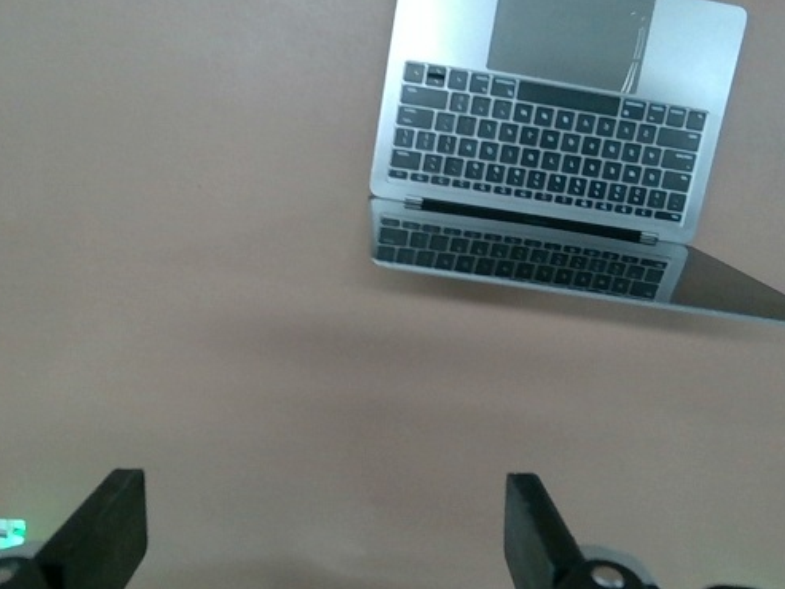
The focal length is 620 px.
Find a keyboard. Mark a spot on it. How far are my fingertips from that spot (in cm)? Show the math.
Where the fingertips would meet: at (327, 485), depth ≈ 16.4 cm
Keyboard: at (480, 132), depth ≈ 54.0 cm
Forward = object depth - fingertip depth = 54.0 - 16.4 = 37.6 cm
Right of the fingertips ≈ 11.0 cm
Down from the fingertips ≈ -16.7 cm
Straight-line distance = √(forward² + right² + down²) = √(37.6² + 11.0² + (-16.7)²) = 42.6 cm
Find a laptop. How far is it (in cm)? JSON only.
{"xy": [554, 109], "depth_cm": 53.8}
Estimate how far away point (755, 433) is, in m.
0.606
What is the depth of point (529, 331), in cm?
58.0
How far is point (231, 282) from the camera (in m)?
0.563
